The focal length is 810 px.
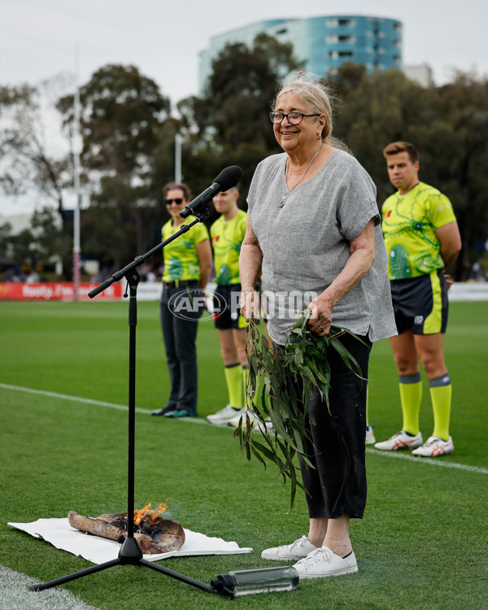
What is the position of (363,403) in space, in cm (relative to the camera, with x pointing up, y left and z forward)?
(-47, -57, 383)

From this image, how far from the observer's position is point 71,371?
40.5 feet

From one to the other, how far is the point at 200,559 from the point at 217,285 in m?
4.82

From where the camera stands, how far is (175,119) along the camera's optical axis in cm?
6144

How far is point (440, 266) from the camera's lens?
21.4ft

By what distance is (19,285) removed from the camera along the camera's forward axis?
145 feet

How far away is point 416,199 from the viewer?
6441 millimetres

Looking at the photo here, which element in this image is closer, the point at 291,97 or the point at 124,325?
the point at 291,97

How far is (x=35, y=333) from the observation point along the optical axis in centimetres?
2047

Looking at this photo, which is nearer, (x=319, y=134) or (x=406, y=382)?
(x=319, y=134)

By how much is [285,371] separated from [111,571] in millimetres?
1226

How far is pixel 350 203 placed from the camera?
11.9 feet

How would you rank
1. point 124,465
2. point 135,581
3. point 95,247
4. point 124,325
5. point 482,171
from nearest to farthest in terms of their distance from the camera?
point 135,581 < point 124,465 < point 124,325 < point 482,171 < point 95,247

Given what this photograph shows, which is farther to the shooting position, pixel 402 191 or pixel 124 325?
pixel 124 325

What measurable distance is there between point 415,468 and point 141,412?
11.7 feet

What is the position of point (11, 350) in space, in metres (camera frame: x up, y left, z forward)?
(-0.89, 4.57, 15.85)

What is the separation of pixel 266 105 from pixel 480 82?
566 inches

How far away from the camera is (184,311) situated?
6.99m

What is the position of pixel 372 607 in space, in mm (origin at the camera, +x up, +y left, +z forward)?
(-1227, -519, 3260)

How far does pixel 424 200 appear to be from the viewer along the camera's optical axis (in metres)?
6.40

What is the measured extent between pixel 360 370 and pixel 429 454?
9.74 ft

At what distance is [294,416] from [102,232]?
185 ft

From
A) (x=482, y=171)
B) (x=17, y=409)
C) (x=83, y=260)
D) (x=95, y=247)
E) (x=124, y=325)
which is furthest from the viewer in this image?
(x=83, y=260)
